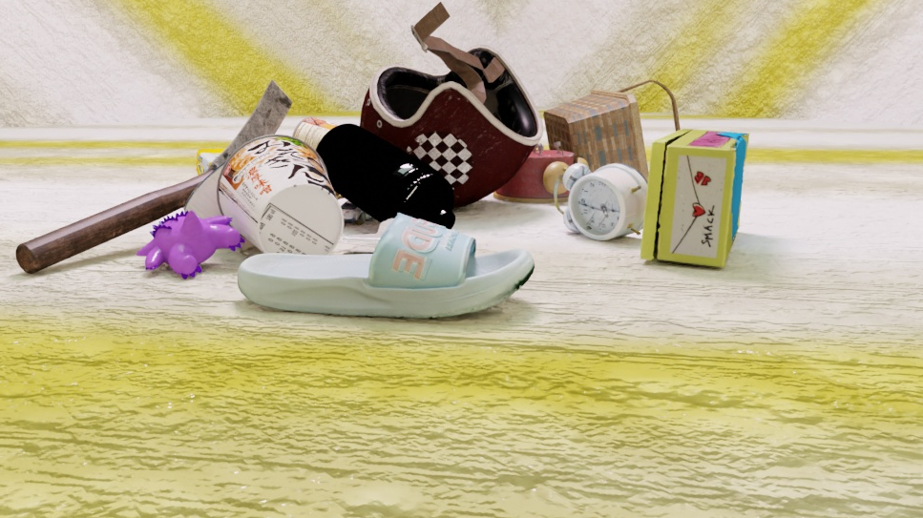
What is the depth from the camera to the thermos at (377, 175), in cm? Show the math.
Edge pixels: (318, 144), (454, 224)
Actual size across the line of sight ≈ 18.5 cm
Size in the image = sqrt((454 - 318)^2 + (224 - 144)^2) = 158 px
Focal length ≈ 880 px
Depth = focal length * actual size / size in the image = 880 * 18.5 / 158 = 103.0 cm
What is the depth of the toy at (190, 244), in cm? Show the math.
Edge pixels: (146, 270), (228, 217)
Actual size across the line of sight ≈ 9.6 cm
Size in the image = sqrt((228 - 146)^2 + (270 - 217)^2) = 98 px
Depth = focal length * actual size / size in the image = 880 * 9.6 / 98 = 86.2 cm
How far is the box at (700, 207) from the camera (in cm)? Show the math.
Edge pixels: (703, 130), (688, 265)
Actual size across the line of sight ≈ 14.3 cm
Size in the image = sqrt((703 - 688)^2 + (265 - 130)^2) = 136 px
Depth = focal length * actual size / size in the image = 880 * 14.3 / 136 = 92.5 cm
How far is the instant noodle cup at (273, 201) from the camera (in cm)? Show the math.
Edge pixels: (218, 205), (341, 205)
Actual size across the line of sight ≈ 12.4 cm
Size in the image = 341 - 218 = 123 px
Depth = focal length * actual size / size in the image = 880 * 12.4 / 123 = 88.7 cm
